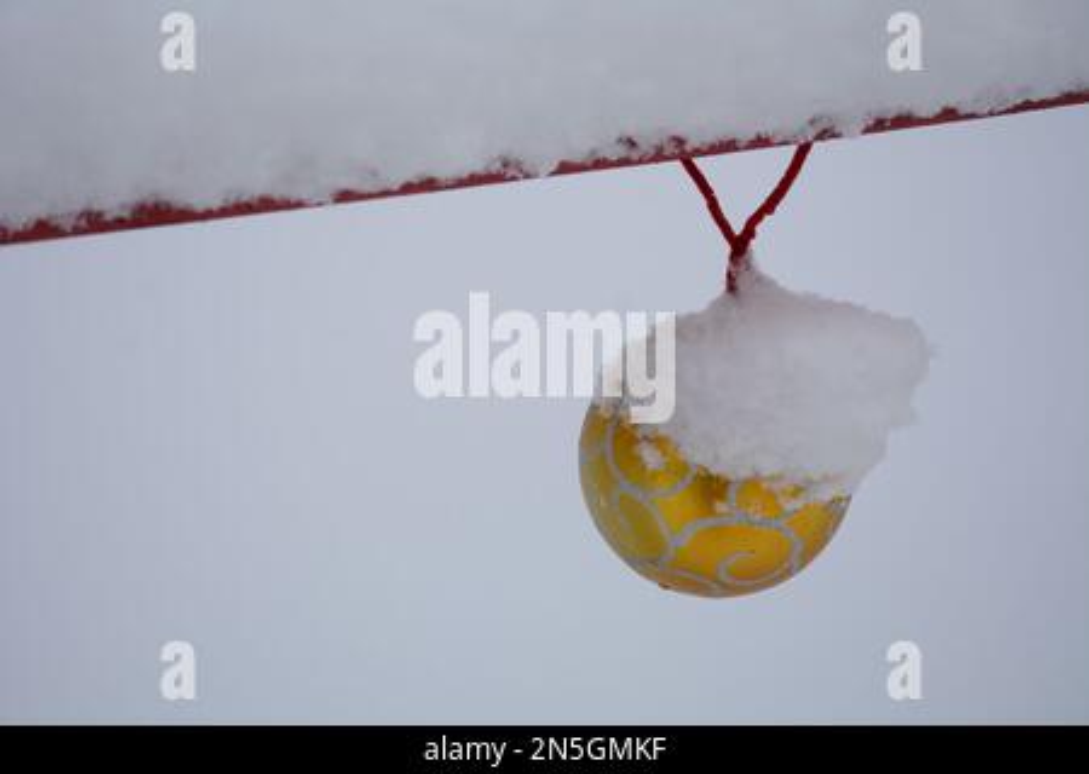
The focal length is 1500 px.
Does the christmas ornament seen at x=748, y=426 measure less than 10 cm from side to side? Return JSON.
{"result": true}
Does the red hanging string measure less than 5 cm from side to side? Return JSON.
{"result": true}
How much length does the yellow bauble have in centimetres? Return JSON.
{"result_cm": 5.4}
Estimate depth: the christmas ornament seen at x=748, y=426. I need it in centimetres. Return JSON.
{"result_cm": 31.5}
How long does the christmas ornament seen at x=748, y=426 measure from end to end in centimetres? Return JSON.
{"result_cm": 9.8}
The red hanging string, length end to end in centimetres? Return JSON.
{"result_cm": 3.7}
